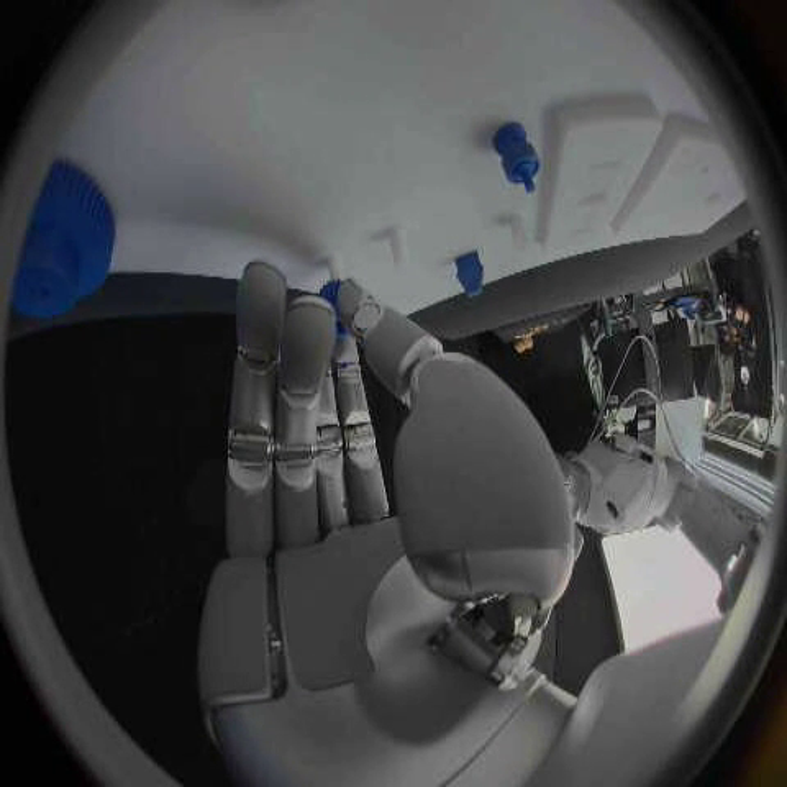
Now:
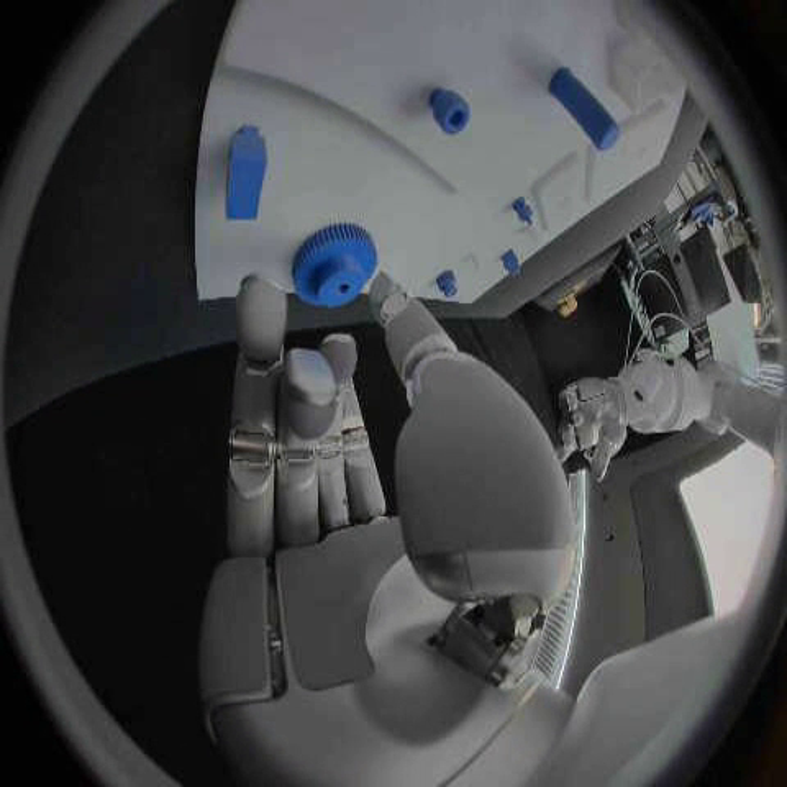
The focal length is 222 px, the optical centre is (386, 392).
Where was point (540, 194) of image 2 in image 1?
[562, 140]
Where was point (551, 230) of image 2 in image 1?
[547, 246]
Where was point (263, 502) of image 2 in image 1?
moved
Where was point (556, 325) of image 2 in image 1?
[514, 359]
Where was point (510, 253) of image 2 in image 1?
[474, 256]
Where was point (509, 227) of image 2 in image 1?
[478, 198]
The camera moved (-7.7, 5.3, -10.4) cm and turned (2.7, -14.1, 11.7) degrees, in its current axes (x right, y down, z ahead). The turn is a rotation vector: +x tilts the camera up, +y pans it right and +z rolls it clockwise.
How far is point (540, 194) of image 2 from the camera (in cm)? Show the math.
Same point in image 1: (562, 140)
Lens distortion: too large to triangulate
Depth by eye ≈ 13.9 cm
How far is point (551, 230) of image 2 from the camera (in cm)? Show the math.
Same point in image 1: (547, 246)
Lens distortion: too large to triangulate
Depth by eye ≈ 21.3 cm
